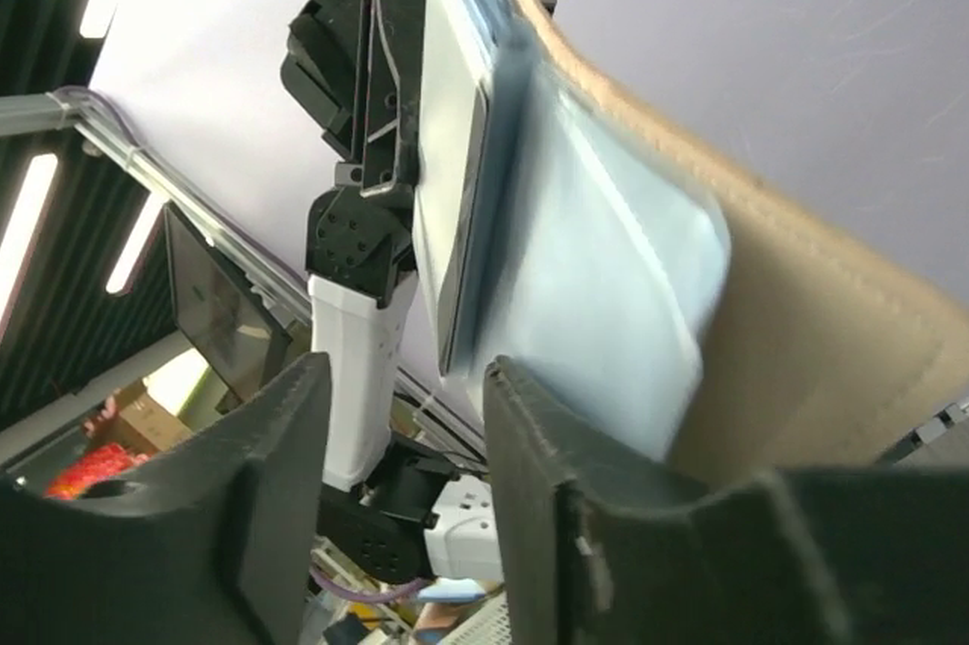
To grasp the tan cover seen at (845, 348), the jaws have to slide right.
